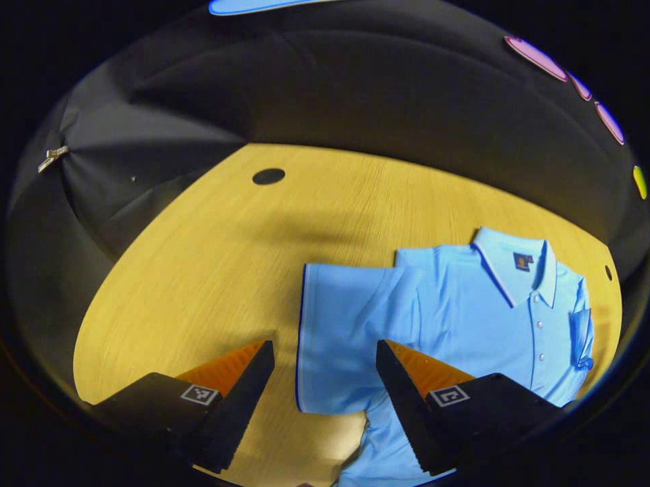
### Give me the depth of the spot at pixel [177, 220]. In mm, please.
It's about 254 mm away.

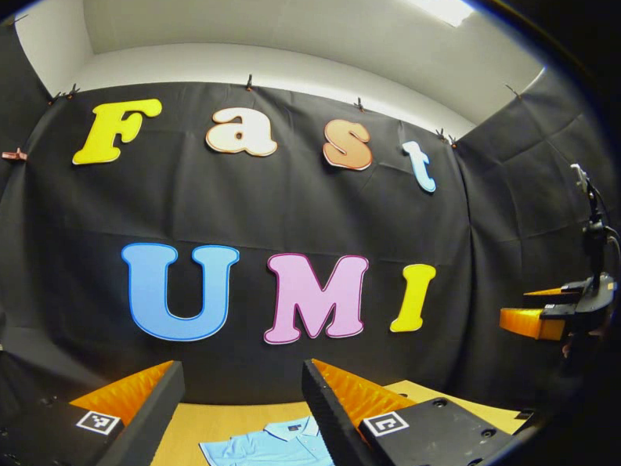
### Give me the depth of the spot at pixel [394, 194]. In mm, please.
It's about 966 mm away.

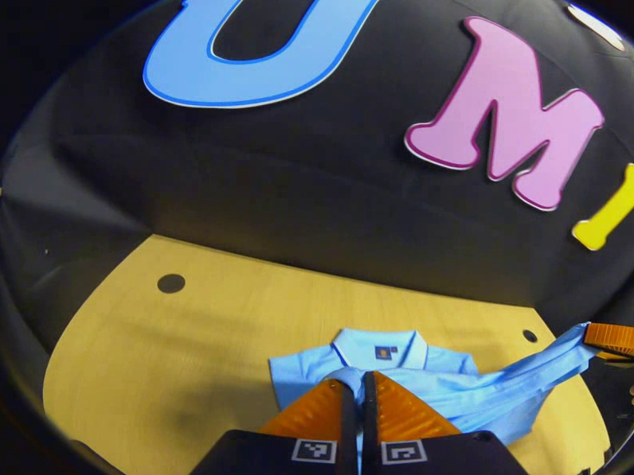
### Give me the depth of the spot at pixel [522, 103]. In mm, please.
It's about 209 mm away.

